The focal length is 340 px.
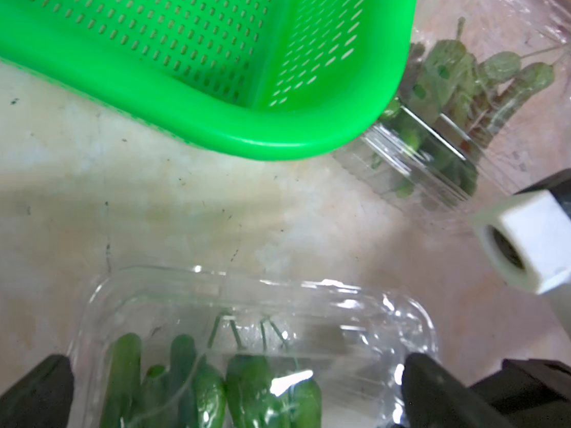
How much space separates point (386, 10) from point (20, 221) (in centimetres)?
18.9

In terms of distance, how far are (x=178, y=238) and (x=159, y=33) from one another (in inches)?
4.64

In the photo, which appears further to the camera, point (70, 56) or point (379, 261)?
point (379, 261)

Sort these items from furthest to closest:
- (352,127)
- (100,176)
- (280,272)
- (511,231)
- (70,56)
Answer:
1. (280,272)
2. (100,176)
3. (511,231)
4. (352,127)
5. (70,56)

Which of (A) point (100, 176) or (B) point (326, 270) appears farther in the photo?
(B) point (326, 270)

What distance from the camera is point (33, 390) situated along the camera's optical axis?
7.7cm

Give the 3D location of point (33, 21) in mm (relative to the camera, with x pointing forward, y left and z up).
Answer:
(83, 71, 51)

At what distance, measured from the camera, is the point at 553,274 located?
0.465 feet

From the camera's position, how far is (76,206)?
0.532 ft

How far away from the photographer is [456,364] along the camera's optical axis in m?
0.242

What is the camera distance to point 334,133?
11.8cm

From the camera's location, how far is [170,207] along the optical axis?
18.3 cm

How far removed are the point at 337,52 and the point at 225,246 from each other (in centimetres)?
10.9

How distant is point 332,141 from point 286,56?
0.115 metres

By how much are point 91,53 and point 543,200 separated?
162 mm

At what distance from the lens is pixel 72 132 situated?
167 millimetres

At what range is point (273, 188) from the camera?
0.212 m

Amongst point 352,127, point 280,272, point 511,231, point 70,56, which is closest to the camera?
point 70,56

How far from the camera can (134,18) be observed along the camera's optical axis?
18.8 cm

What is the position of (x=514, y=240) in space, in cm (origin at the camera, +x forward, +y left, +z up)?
(14.4, -8.3, -0.8)

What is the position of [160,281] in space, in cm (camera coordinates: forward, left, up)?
(17.4, 6.5, -3.3)

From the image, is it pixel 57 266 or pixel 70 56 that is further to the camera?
pixel 57 266

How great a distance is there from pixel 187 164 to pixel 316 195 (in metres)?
0.082
